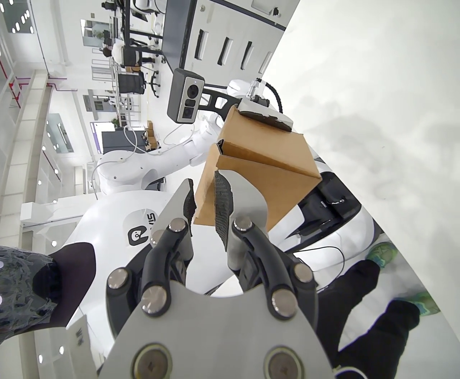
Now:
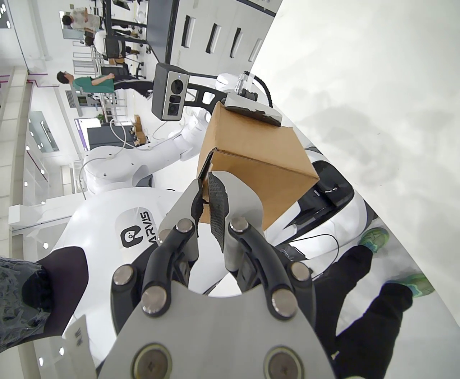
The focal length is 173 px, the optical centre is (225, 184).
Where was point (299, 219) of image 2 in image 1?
[305, 229]
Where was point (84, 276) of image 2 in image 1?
[92, 270]
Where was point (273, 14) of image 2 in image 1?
[283, 28]
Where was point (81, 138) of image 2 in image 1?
[95, 141]
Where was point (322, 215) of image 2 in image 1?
[328, 226]
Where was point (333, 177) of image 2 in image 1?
[340, 188]
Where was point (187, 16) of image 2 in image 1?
[201, 30]
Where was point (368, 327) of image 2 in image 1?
[371, 344]
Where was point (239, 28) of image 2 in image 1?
[250, 41]
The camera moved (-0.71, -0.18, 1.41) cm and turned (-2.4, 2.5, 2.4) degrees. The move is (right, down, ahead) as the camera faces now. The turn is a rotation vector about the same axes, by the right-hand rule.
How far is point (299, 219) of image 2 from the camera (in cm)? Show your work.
Match in image 1: (305, 229)
Lens distortion: small
Without the rotation = (305, 229) rotated by (2.4, -2.5, -2.4) degrees = (297, 217)
Parallax in x = 297 - 299 = -2 px, too small to triangulate
Depth ≈ 110.2 cm
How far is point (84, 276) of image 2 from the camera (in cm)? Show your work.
Match in image 1: (92, 270)
Lens distortion: too large to triangulate
Depth ≈ 24.7 cm
